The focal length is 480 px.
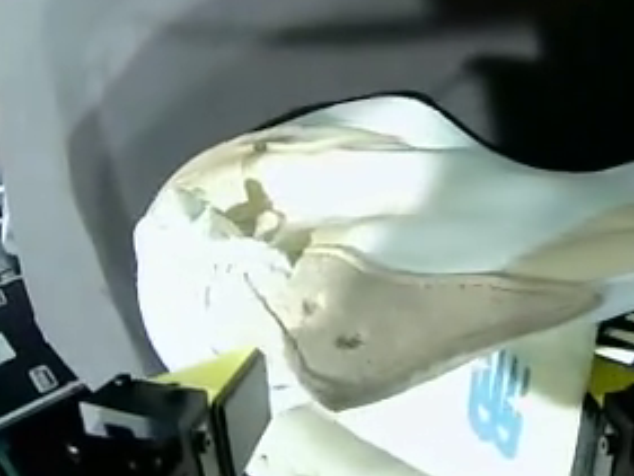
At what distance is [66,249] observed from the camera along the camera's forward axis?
48.0cm

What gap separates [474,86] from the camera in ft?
0.49

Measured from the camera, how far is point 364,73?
17.6cm

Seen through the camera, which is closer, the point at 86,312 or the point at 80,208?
the point at 80,208

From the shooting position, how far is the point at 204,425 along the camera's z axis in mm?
82

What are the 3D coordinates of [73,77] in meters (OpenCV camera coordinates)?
(-0.219, -0.127, 0.361)

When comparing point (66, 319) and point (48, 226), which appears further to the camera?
point (66, 319)

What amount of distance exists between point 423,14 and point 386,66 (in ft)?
0.08

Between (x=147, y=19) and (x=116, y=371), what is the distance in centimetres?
37.9

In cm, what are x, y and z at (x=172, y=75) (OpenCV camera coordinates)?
(-8.7, -9.0, 25.9)

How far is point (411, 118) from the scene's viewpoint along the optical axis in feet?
0.52

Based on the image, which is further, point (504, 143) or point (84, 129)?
point (84, 129)

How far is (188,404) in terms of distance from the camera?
0.08 metres

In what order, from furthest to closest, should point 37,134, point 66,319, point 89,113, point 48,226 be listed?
1. point 66,319
2. point 48,226
3. point 37,134
4. point 89,113

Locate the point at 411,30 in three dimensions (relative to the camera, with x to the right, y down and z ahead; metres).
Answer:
(0.032, -0.074, 0.158)

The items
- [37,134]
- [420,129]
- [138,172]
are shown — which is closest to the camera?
[420,129]

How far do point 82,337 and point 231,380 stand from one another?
0.54 m

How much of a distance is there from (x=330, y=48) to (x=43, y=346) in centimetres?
230.5

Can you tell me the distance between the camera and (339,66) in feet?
0.60

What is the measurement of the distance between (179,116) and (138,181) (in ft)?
0.25

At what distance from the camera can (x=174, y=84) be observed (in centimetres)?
25.9

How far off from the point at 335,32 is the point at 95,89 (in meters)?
0.24

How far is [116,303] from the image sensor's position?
0.42 meters
